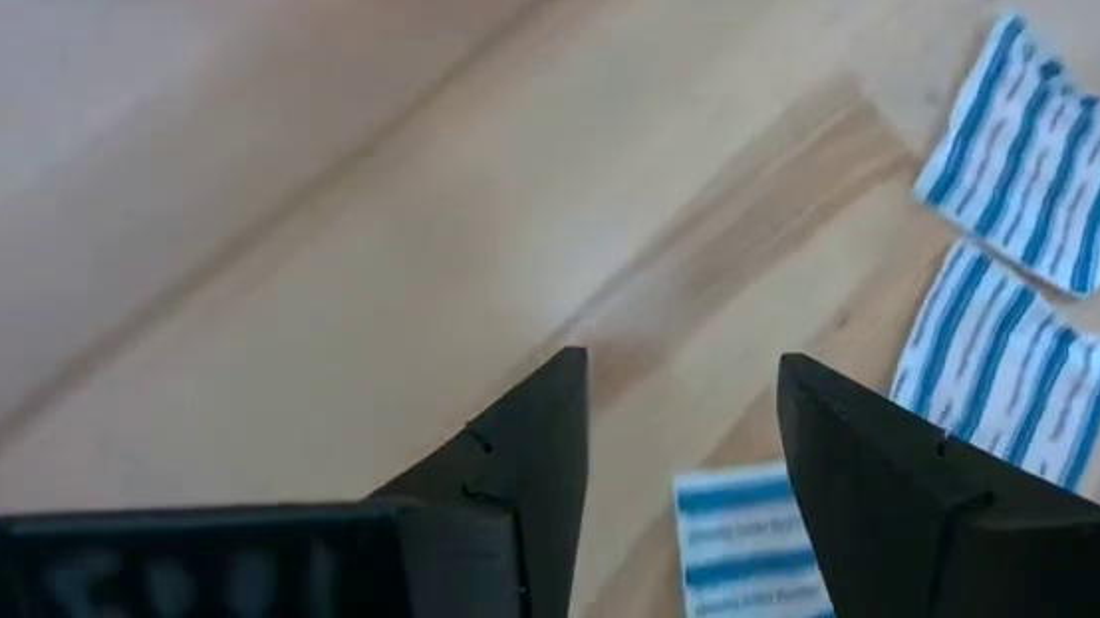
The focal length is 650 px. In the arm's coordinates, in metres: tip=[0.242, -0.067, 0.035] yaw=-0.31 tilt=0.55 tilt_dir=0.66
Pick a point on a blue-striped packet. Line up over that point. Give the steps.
Blue-striped packet: pixel (1045, 159)
Where the gripper would land: (630, 367)
Error right in the picture ~ 0.113 m
Error up in the picture ~ 0.053 m
Picture right, in the arm's axes = (cos(yaw), sin(yaw)) = (cos(-0.31), sin(-0.31)) = (0.952, -0.305)
Picture up, in the arm's axes = (-sin(yaw), cos(yaw)) = (0.305, 0.952)
Move = error right * picture right + error up * picture up = 0.113 * (0.952, -0.305) + 0.053 * (0.305, 0.952) = (0.124, 0.016) m
Target = tip + move = (0.242, -0.067) + (0.124, 0.016) = (0.366, -0.051) m
Length of the move = sqrt(0.124**2 + 0.016**2) = 0.125 m
Lined up before moving (within 0.02 m)? 0.125 >= 0.02, so no
